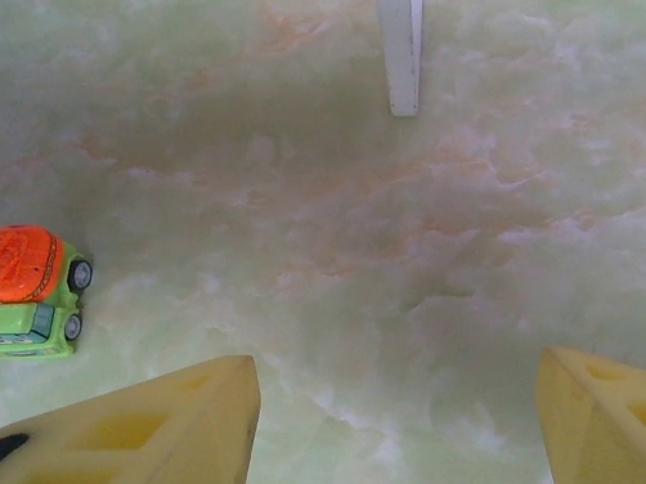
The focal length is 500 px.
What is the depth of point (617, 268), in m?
0.206
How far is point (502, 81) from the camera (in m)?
0.248
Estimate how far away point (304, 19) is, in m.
0.273
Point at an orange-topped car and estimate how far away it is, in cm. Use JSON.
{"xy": [31, 276], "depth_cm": 18.8}
